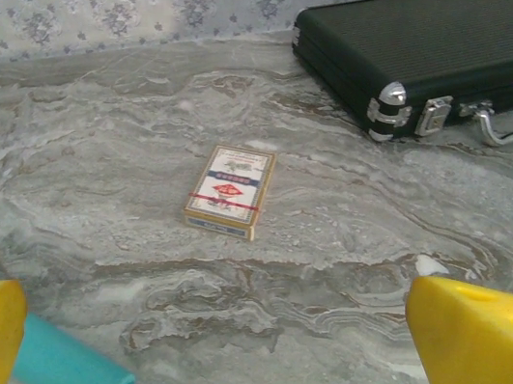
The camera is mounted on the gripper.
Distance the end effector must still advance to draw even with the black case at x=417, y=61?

0.303 m.

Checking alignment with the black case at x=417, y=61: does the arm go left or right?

Right.

